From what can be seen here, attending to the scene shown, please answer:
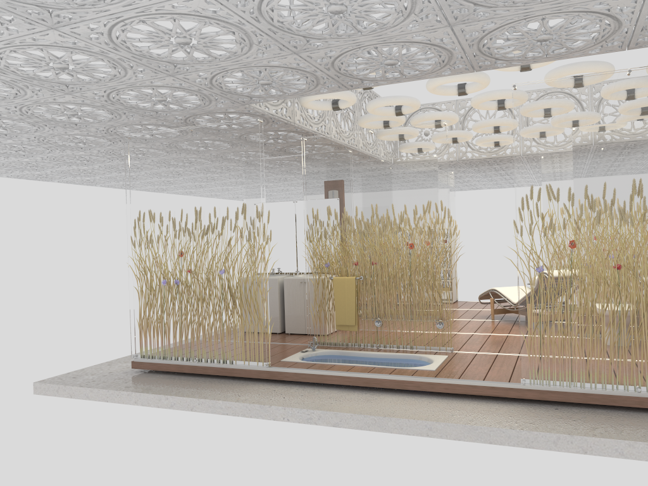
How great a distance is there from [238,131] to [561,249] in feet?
11.1

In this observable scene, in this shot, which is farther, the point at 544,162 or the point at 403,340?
the point at 403,340

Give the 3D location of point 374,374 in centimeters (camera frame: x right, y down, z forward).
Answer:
(49, 127, 544)

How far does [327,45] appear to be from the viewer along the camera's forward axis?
14.0 feet

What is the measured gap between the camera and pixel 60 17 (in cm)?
361

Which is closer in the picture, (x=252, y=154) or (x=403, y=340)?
(x=252, y=154)

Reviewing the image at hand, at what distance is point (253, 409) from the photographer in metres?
5.13

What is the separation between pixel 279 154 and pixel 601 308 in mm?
6156

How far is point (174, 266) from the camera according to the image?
6281 millimetres

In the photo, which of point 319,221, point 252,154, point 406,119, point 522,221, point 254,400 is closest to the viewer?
point 522,221

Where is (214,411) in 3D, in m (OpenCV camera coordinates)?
(-1.03, 1.59, 5.30)

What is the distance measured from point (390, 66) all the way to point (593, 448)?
3.41 m

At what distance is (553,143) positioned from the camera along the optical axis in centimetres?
472

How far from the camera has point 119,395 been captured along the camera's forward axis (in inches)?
226

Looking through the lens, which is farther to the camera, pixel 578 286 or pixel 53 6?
pixel 578 286

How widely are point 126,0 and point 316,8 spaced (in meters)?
1.16

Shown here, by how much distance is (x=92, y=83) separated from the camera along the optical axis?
16.6 ft

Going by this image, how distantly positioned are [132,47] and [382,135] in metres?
3.23

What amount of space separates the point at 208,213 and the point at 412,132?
98.1 inches

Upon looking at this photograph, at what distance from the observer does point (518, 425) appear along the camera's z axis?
4.33 metres

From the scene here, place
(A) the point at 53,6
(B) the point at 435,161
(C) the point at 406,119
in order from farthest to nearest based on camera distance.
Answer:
(C) the point at 406,119 → (B) the point at 435,161 → (A) the point at 53,6

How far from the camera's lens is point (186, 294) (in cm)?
623

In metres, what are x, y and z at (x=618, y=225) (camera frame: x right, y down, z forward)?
(2.38, -0.14, 4.54)
